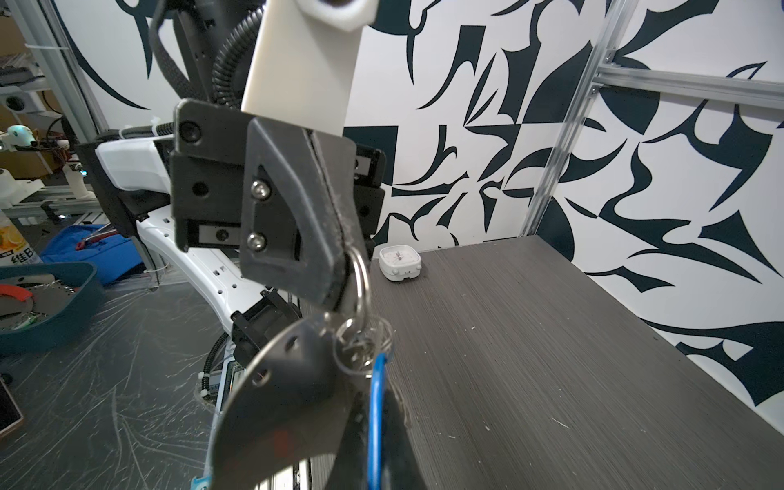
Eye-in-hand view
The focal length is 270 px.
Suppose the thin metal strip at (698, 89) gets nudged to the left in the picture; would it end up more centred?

yes

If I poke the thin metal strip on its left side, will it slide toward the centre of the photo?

no

